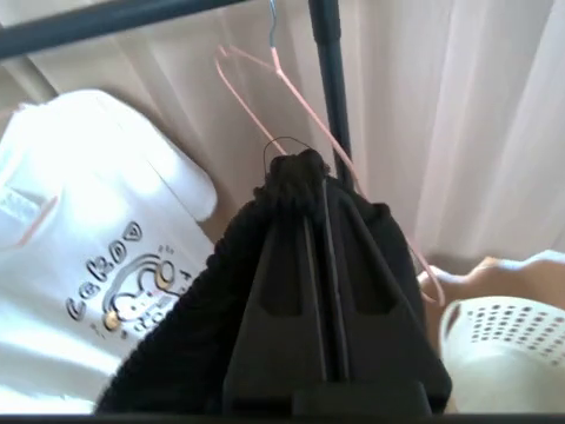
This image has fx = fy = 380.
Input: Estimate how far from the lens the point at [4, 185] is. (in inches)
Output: roughly 17.8 in
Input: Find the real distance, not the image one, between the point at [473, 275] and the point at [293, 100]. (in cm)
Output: roughly 99.0 cm
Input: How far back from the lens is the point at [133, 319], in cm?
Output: roughly 70.0 cm
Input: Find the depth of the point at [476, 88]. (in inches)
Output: roughly 27.7 in
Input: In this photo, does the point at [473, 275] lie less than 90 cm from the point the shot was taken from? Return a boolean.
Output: false
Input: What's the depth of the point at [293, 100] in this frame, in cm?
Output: roughly 70.1 cm
